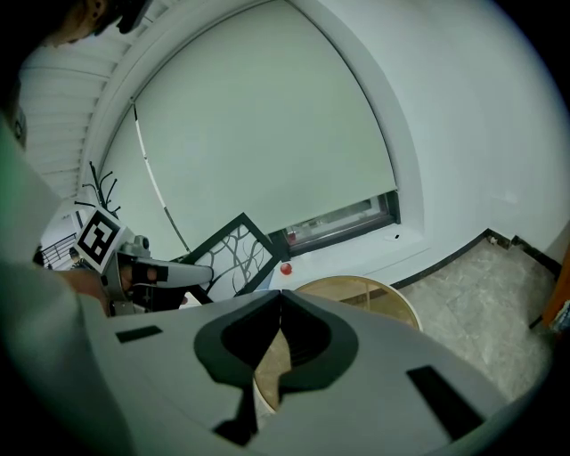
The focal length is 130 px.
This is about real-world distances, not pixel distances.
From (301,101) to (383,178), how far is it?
65.8 cm

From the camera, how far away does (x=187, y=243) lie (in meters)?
1.058

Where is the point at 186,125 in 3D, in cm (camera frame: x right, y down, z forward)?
(-69.7, -73.3, 70.1)

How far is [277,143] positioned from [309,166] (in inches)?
9.02

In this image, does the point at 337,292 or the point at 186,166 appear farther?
the point at 186,166

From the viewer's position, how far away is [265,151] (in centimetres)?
72.6

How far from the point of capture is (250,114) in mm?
654

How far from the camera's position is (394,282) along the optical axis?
724mm

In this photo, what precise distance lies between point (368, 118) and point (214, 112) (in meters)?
0.951

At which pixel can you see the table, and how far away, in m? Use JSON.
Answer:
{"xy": [392, 306], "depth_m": 0.397}

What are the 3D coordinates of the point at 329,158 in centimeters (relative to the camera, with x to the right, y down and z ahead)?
(26.2, -38.8, 69.5)

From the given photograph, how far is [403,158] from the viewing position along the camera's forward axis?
0.551m

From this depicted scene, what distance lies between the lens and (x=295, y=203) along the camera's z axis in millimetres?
812

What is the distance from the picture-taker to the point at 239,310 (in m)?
0.067

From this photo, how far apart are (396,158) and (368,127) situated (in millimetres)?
245

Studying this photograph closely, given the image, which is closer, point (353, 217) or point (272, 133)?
point (272, 133)

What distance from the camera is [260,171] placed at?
771 mm

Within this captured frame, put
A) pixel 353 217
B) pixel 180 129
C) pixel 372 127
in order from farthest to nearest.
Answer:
1. pixel 353 217
2. pixel 180 129
3. pixel 372 127
